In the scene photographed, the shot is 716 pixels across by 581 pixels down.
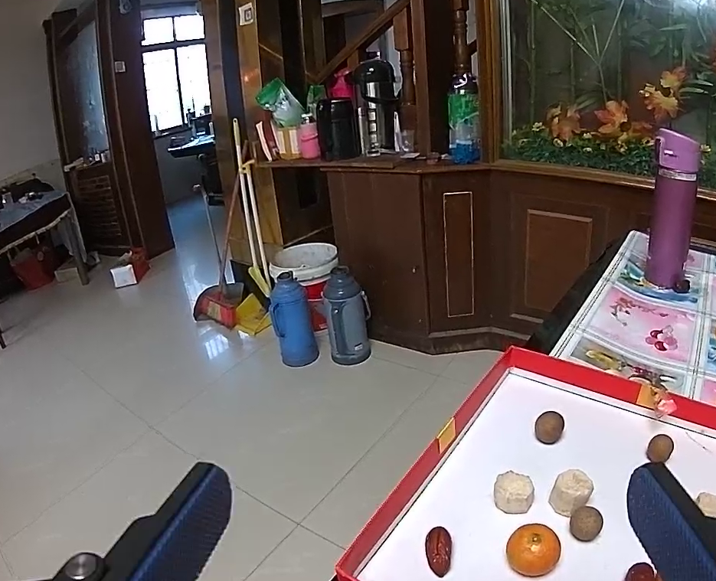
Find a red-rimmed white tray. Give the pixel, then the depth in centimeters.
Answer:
(400,518), 27.2 centimeters

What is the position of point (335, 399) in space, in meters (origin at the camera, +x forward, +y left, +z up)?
(1.578, 0.083, -0.371)

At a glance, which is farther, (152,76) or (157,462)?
(152,76)

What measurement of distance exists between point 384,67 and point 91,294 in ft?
7.79

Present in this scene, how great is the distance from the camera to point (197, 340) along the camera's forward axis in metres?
2.08

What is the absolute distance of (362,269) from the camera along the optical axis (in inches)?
70.44

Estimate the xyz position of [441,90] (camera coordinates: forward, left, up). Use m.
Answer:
(1.517, -0.269, 0.700)

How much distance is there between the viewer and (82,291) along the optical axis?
2945 millimetres

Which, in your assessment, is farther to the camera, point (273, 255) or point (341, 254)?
point (273, 255)

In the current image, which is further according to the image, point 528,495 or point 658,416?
point 658,416

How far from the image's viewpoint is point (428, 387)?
1.57 meters

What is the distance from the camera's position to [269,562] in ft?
3.30

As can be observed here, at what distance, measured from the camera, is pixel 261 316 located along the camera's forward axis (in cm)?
213.8

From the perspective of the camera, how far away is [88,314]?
2547mm

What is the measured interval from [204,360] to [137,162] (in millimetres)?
1986

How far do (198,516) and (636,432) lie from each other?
34.6 centimetres

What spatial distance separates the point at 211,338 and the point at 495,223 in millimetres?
1335

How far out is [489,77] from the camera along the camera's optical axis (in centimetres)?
136.1
